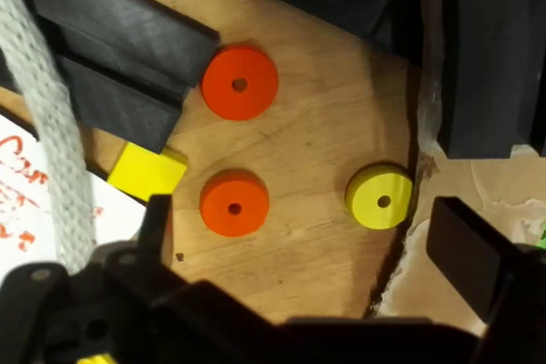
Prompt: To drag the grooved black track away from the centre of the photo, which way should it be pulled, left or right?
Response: left

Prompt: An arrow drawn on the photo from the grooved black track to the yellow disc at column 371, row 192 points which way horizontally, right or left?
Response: right

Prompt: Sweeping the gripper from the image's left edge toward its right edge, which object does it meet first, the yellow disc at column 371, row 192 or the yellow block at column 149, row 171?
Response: the yellow block

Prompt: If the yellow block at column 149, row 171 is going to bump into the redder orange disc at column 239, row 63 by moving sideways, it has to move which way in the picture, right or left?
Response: right

